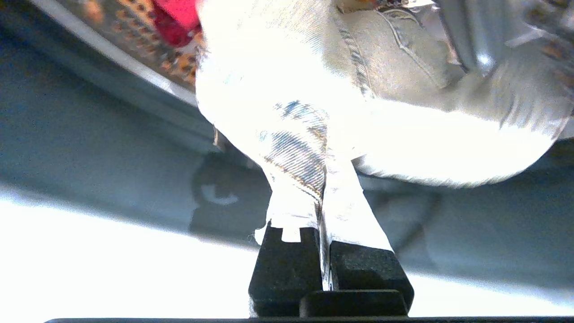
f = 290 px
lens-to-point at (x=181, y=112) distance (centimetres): 22
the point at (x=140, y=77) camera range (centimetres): 20
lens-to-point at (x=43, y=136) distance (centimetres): 16
